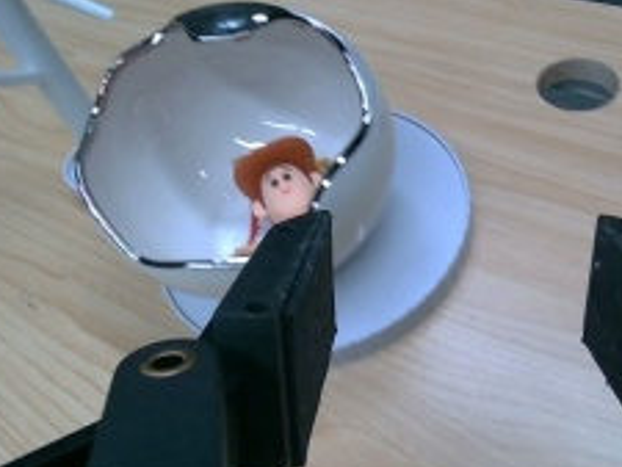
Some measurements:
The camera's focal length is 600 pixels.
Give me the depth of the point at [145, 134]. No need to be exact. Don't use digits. Three hundred eleven millimetres
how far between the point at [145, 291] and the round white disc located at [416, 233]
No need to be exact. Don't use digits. One hundred forty-nine millimetres
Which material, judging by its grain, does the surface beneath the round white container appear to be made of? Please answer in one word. Wood
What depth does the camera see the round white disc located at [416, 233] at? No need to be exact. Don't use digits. Two hundred ninety-seven millimetres
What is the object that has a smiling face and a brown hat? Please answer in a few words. A toy cowboy figure
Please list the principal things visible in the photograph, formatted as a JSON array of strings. ["toy figure", "round white container with a shiny rim", "round base", "wooden table", "black gripper fingers"]
